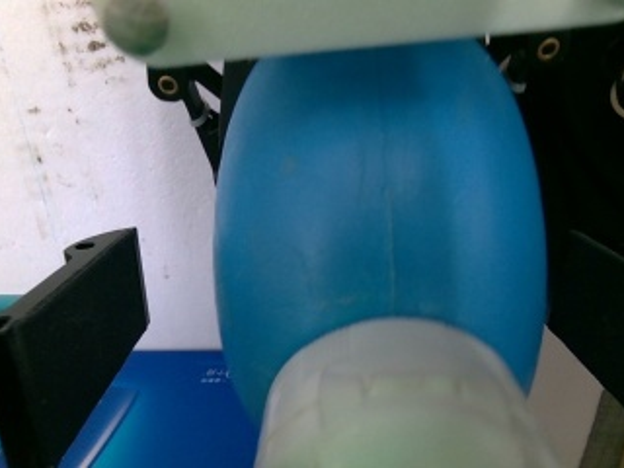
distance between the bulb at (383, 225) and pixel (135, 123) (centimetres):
24.9
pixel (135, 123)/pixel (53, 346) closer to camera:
pixel (53, 346)
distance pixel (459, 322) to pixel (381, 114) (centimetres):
3.6
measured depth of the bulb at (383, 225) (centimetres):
6.8
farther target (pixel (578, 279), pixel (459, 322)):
pixel (578, 279)
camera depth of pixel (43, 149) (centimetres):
27.6
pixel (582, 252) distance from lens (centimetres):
8.8
